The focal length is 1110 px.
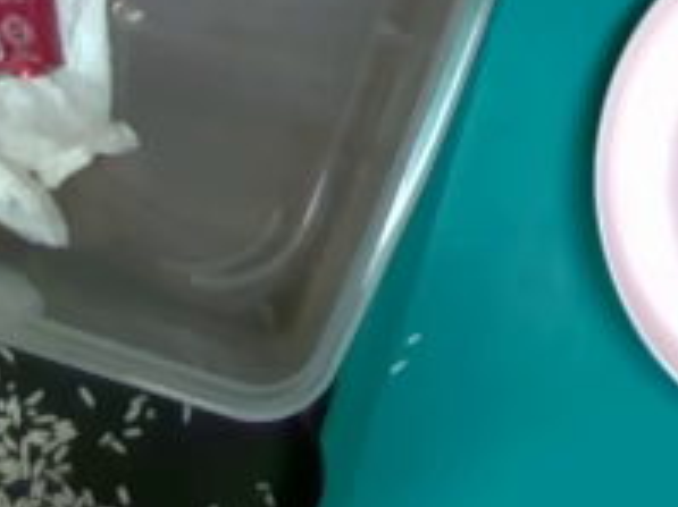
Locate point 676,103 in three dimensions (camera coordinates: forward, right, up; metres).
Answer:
(0.360, 0.114, 0.051)

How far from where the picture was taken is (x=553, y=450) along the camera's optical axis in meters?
0.37

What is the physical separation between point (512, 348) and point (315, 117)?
10.2 centimetres

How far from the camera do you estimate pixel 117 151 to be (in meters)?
0.34

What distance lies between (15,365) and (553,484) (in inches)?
7.06

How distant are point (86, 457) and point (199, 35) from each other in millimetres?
141

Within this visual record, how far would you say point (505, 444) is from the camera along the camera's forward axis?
0.37 metres

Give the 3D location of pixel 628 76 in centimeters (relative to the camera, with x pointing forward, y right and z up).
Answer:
(35.4, 9.6, 5.8)

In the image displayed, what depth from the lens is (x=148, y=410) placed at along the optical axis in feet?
1.23

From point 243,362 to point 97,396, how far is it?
53 mm

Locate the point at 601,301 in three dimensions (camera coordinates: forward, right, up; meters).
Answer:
(0.372, 0.091, -0.016)

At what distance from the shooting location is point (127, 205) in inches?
14.68

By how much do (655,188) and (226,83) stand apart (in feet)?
0.48

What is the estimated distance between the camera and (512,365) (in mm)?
373

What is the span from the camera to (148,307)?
1.210 ft

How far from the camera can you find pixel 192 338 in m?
0.36

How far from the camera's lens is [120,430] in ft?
1.23
